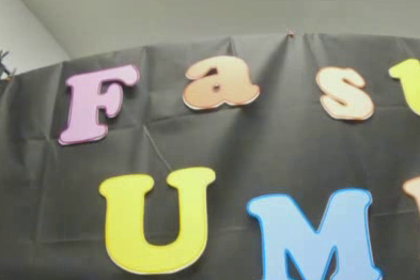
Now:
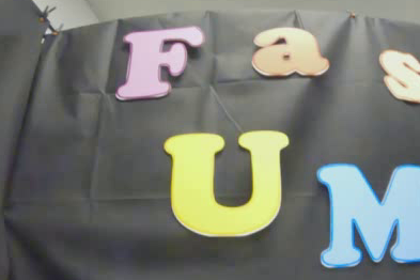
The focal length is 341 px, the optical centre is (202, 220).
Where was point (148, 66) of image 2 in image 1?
[86, 110]
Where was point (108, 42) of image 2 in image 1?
[53, 86]
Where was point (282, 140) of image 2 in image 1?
[209, 176]
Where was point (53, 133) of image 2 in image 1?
[4, 179]
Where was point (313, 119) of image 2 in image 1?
[245, 149]
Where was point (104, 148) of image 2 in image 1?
[46, 192]
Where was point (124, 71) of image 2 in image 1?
[66, 115]
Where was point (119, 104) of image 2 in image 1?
[61, 148]
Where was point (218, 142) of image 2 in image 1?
[148, 182]
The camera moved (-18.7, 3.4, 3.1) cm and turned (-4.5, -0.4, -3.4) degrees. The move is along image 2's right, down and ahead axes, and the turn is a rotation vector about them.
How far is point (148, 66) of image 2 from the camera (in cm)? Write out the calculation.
In image 1: (86, 110)
Lens distortion: too large to triangulate
Estimated depth ≈ 105.0 cm
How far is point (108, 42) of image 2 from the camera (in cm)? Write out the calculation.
In image 1: (53, 86)
Lens distortion: too large to triangulate
Estimated depth ≈ 106.8 cm
